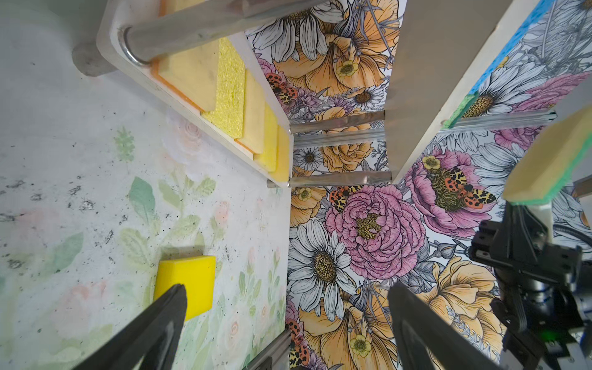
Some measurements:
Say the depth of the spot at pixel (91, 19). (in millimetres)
That's 204 millimetres.
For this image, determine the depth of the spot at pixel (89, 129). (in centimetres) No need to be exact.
Depth: 20 centimetres.
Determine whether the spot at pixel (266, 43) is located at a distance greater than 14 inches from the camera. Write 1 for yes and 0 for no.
1
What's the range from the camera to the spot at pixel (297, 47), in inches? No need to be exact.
I'd estimate 23 inches.
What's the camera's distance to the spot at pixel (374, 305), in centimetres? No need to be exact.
73 centimetres or so.
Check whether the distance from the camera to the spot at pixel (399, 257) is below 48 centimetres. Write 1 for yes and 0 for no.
0
